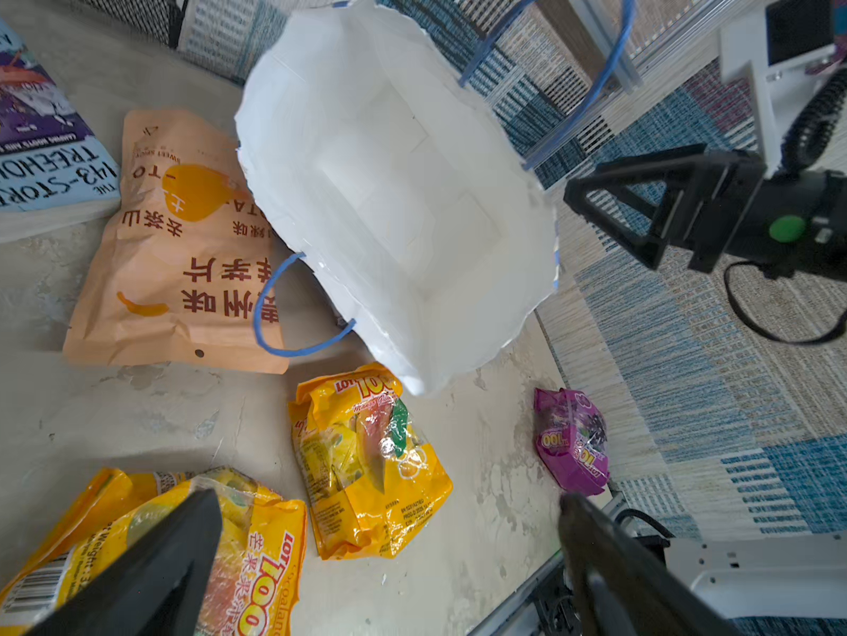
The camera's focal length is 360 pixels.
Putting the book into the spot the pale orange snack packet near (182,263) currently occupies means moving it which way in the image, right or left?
right
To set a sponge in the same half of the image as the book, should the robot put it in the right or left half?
left
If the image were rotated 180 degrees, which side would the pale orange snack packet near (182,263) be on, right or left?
right
